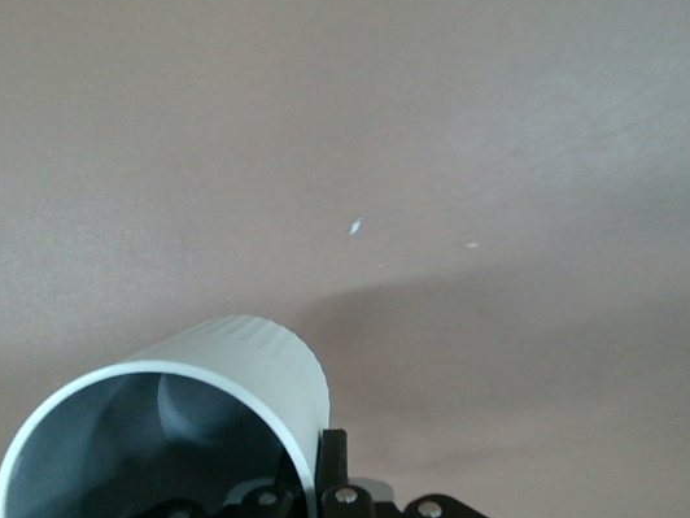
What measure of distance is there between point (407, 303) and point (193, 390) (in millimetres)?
130

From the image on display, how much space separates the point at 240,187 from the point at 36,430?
180 mm

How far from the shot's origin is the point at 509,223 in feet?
0.91

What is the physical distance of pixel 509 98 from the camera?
10.78 inches

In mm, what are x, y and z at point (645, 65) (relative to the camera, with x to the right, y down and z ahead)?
(160, -103, 266)

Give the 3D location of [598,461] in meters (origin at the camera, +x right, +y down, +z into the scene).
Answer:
(0.147, 0.117, 0.283)

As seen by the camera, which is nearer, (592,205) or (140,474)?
(140,474)

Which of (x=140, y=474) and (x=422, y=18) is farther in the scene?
(x=422, y=18)

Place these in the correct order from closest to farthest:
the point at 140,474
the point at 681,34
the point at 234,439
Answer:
the point at 140,474 → the point at 234,439 → the point at 681,34

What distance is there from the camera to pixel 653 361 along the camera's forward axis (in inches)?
10.89

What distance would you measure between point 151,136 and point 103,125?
0.03 metres

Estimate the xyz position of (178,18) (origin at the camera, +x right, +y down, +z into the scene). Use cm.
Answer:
(-9.3, -13.4, 28.4)

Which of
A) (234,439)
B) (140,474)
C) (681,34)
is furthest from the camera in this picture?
(681,34)

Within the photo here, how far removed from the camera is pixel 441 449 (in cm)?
29.1

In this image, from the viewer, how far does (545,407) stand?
28.4 centimetres

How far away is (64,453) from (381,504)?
0.319 feet

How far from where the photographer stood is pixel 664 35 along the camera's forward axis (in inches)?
10.41

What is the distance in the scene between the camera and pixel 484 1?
0.891 ft

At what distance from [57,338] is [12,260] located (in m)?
0.05

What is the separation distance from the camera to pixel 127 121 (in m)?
0.29

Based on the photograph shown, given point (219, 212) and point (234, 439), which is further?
point (219, 212)

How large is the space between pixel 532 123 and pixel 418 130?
62 mm

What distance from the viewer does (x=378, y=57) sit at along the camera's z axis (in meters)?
0.28
